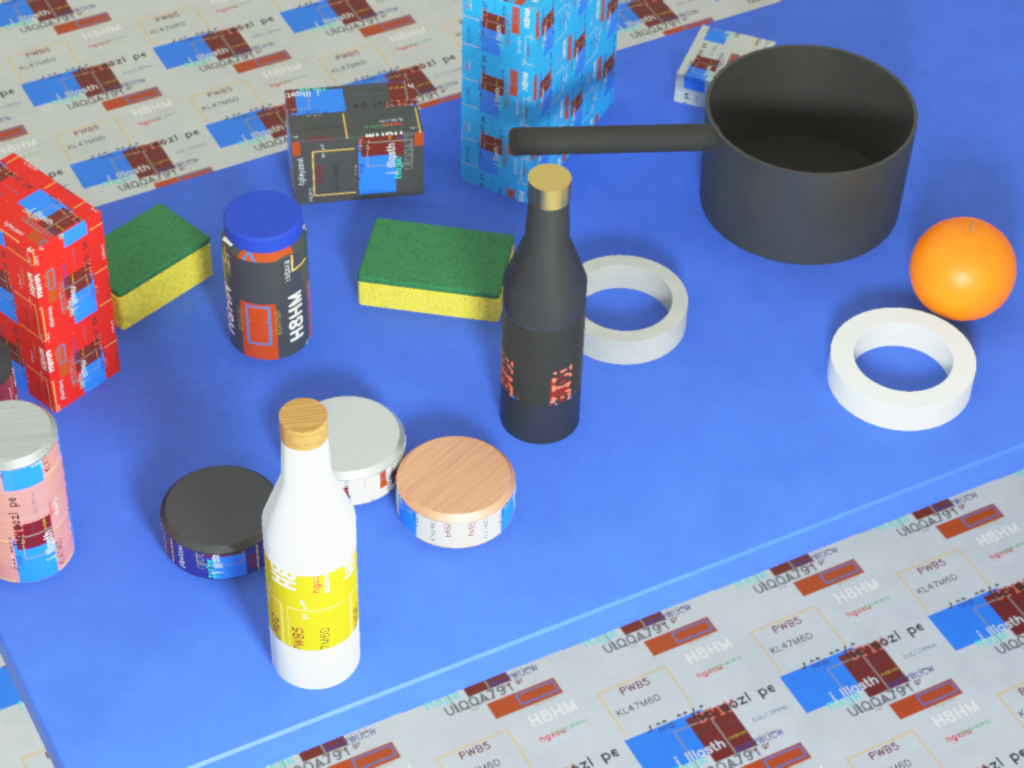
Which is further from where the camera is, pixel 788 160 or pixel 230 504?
pixel 788 160

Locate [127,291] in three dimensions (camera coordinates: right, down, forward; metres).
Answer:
(-0.294, -0.071, 1.876)

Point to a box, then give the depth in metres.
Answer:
(354, 142), 1.974 metres

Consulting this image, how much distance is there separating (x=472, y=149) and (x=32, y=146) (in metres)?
1.155

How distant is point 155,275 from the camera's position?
1.891m

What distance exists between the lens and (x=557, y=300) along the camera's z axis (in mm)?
1724

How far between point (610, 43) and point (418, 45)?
1.151 metres

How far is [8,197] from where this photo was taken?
5.789 ft

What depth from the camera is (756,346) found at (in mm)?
1902

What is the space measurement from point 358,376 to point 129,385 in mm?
173

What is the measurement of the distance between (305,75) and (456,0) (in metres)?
0.254

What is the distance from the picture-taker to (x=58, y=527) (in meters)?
1.691

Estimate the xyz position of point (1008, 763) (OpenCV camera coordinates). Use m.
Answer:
(0.480, 0.367, 2.375)

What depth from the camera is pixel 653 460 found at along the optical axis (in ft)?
5.945

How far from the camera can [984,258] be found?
187.7 cm

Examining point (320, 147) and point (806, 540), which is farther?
point (320, 147)

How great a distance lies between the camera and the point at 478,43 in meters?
1.932

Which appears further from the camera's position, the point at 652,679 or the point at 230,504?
the point at 652,679
